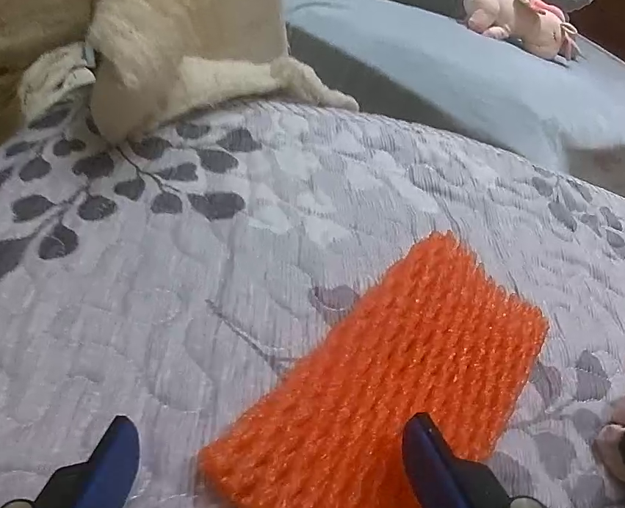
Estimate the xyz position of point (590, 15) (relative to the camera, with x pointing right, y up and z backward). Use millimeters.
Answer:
(1469, 1280, -1781)

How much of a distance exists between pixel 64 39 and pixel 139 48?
0.449 ft

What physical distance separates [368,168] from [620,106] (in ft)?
3.25

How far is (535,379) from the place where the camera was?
163 millimetres

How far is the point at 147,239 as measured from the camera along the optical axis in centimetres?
17.6

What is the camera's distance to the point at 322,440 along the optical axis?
11.7 cm

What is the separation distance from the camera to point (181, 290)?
16.0 cm

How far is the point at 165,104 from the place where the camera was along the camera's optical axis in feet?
0.78

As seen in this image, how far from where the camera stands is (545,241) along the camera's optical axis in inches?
9.37

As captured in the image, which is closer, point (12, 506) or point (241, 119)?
point (12, 506)

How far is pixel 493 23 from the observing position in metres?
0.95

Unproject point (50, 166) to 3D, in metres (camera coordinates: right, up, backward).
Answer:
(-0.133, 0.049, -0.201)

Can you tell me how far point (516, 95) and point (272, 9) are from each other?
36.9cm

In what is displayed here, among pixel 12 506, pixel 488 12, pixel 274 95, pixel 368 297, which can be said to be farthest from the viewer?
pixel 488 12

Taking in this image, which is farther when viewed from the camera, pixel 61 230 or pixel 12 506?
pixel 61 230

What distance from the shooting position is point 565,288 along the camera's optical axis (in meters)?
0.21

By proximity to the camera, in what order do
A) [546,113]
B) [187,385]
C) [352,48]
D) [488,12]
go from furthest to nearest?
[488,12] → [352,48] → [546,113] → [187,385]

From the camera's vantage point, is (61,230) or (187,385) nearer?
(187,385)

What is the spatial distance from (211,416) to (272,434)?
2.3 centimetres

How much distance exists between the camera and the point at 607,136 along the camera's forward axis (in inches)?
25.61

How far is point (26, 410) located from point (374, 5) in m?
0.99

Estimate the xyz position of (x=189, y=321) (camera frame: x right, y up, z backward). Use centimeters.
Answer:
(-4.2, -2.3, -15.1)

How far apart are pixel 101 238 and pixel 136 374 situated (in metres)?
0.07
